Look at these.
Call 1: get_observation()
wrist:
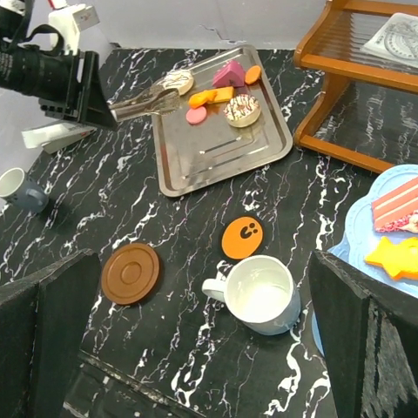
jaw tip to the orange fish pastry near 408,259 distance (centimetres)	22.2
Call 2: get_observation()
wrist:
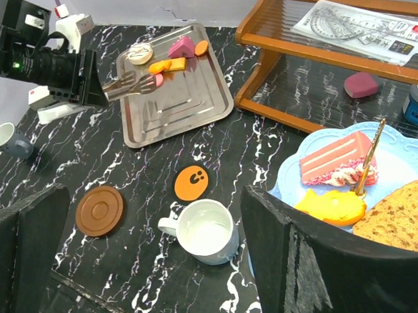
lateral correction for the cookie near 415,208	right
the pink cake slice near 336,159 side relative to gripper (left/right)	right
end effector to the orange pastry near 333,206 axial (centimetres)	6.6
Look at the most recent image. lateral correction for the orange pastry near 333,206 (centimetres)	16.6 to the right
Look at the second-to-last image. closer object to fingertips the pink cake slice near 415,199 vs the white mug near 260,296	pink cake slice
